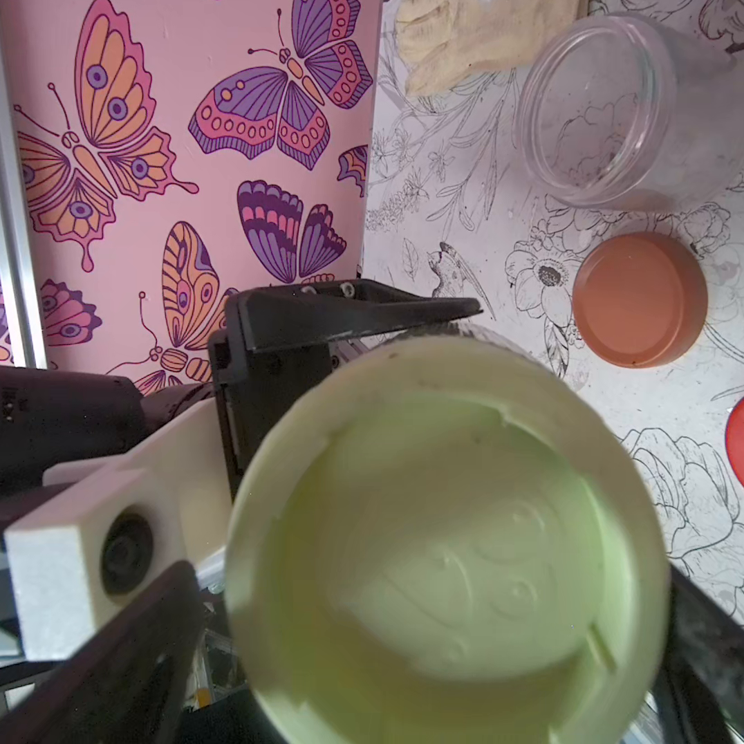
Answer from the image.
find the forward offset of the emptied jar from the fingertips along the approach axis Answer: About 6.0 inches.
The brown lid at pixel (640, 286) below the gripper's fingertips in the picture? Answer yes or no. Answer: No.
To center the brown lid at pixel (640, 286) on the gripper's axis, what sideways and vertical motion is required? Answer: Right 5.5 inches and down 0.9 inches.
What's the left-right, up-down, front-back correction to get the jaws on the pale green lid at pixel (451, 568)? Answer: Right 0.2 inches, up 0.5 inches and back 0.2 inches.
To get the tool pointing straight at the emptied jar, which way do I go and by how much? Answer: Right 3.7 inches and up 3.0 inches.
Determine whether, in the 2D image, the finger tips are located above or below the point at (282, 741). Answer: Above.
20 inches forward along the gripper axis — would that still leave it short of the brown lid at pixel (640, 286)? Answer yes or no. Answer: No.
